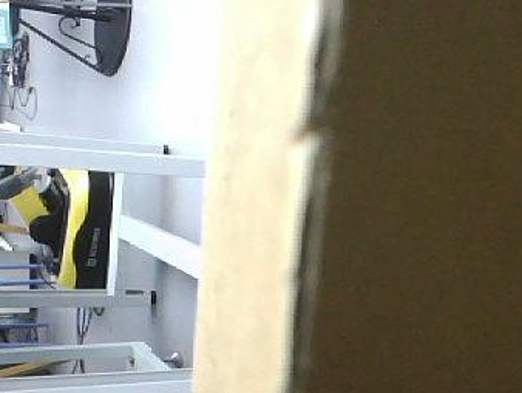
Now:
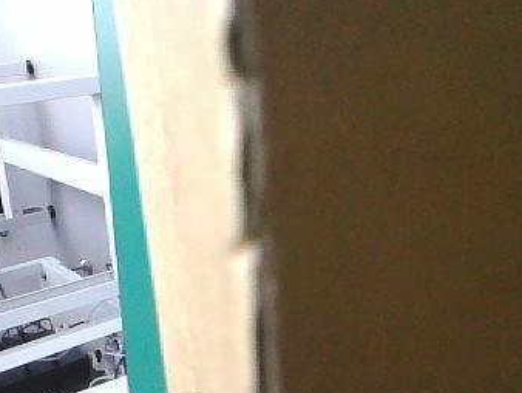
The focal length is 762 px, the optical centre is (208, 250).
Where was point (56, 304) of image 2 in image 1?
[138, 390]
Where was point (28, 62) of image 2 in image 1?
[165, 146]
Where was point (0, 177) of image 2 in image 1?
[111, 251]
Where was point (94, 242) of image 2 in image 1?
[189, 334]
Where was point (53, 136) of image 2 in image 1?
[173, 221]
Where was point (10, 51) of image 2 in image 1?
[148, 136]
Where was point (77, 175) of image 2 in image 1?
[188, 259]
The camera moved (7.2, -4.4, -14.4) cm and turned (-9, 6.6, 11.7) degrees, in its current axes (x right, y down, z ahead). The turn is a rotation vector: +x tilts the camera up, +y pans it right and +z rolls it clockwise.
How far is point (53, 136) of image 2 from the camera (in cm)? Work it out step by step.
Same point in image 1: (173, 221)
Lens distortion: small
Without the rotation = (173, 221) rotated by (9, -6.6, -11.7) degrees = (65, 116)
Disparity in y = 116 − 136 = -20 px
Pixels from centre = 116 − 250 = -134 px
Depth = (focal length × move down − pixels from centre × move ahead) / disparity = (762 × (-4.4) − (-134) × (-14.4)) / (-20) = (-3352.8 − 1929.6) / (-20) = -5282.4 / (-20) = 264.1 cm
